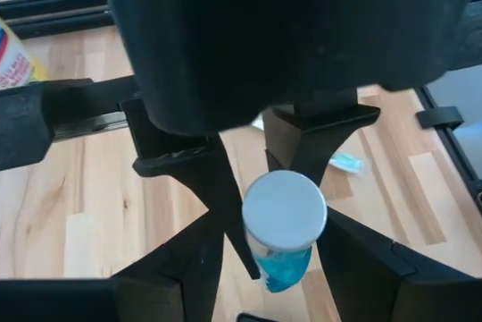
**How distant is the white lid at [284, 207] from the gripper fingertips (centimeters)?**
That's about 3 centimeters.

